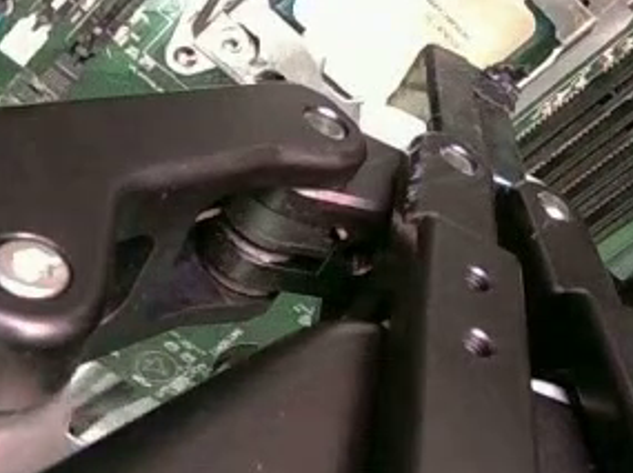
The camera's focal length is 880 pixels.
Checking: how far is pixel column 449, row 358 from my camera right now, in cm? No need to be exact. ~8 centimeters
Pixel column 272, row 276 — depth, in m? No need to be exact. ~0.11 meters
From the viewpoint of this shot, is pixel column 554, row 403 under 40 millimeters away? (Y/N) N
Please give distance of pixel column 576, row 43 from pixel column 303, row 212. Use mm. ~115 millimeters
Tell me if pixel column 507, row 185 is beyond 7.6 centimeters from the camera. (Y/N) Y
